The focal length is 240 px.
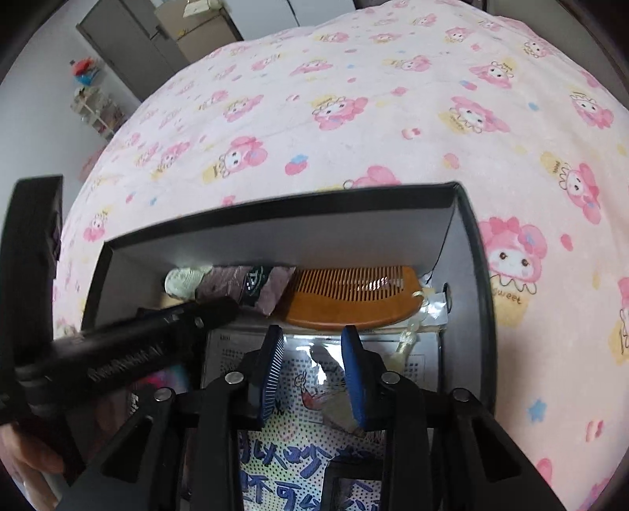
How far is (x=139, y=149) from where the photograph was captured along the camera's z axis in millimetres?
457

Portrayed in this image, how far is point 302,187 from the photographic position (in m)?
0.236

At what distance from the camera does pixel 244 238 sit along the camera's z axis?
5.70 inches

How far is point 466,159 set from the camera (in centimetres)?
18.5

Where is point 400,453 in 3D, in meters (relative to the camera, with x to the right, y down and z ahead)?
(0.022, 0.047, 0.046)

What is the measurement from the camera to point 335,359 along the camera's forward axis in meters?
0.136

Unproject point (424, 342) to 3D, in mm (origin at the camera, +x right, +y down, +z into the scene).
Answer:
(64, 42, 125)

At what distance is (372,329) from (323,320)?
32 millimetres

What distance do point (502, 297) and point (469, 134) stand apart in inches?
7.11

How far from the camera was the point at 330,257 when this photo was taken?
157 millimetres

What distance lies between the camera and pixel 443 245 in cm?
13.0

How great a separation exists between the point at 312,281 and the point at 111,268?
7.67 inches

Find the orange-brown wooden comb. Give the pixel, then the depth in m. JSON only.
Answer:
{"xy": [346, 295], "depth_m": 0.160}

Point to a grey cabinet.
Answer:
(130, 51)

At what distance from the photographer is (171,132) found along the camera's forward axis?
417 millimetres

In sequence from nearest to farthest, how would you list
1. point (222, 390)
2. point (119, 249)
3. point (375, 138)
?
point (222, 390), point (119, 249), point (375, 138)

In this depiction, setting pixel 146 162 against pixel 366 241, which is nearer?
pixel 366 241

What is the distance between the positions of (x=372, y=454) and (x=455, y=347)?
0.247 feet

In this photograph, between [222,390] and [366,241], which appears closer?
[222,390]
